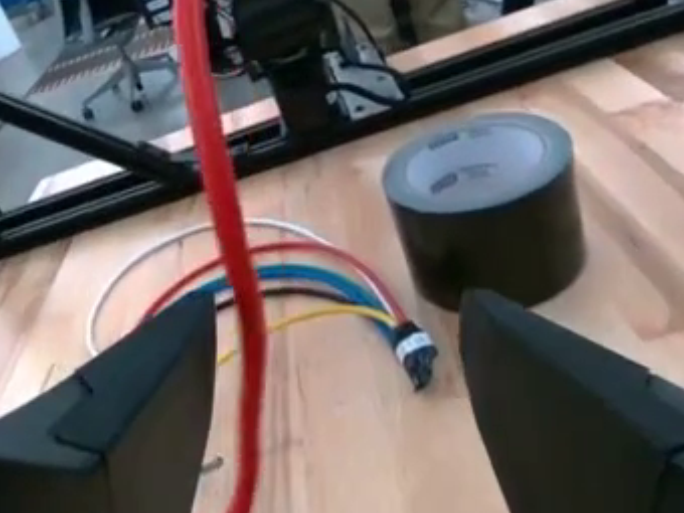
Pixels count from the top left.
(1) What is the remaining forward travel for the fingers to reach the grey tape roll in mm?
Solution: about 234 mm
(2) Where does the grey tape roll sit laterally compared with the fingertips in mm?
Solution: right: 96 mm
